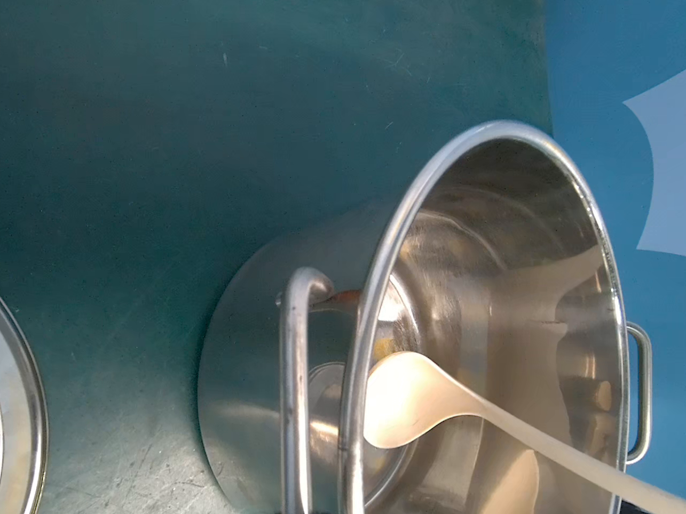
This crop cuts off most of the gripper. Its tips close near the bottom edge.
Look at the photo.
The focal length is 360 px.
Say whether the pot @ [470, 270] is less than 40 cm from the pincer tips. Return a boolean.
true
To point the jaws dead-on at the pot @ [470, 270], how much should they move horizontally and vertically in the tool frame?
13.9 cm to the right and 2.3 cm down
